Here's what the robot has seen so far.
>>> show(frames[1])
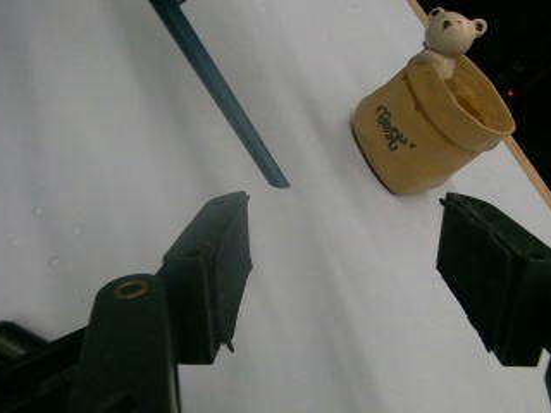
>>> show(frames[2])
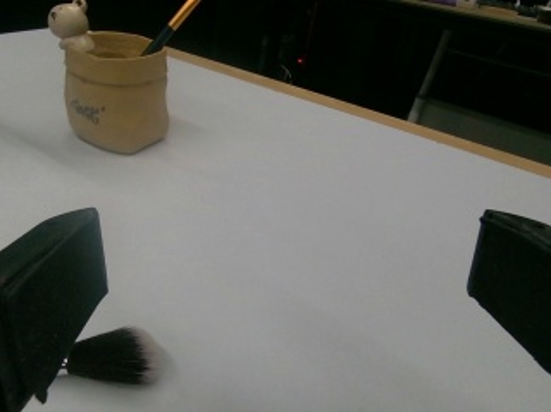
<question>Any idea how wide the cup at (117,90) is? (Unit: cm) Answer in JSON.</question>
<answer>{"answer_cm": 7.8}</answer>
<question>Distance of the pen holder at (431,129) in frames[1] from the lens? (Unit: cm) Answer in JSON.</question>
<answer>{"answer_cm": 22.5}</answer>
